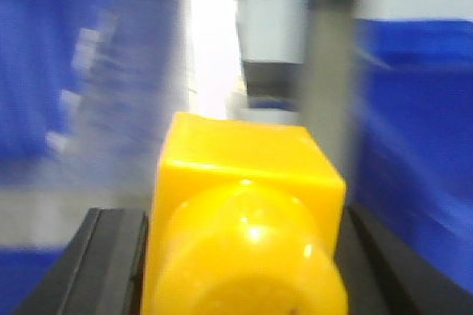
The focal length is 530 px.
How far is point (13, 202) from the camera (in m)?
0.393
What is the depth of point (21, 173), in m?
0.410
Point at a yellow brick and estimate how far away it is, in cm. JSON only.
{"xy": [246, 239], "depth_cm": 7.9}
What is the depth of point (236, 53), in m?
0.637
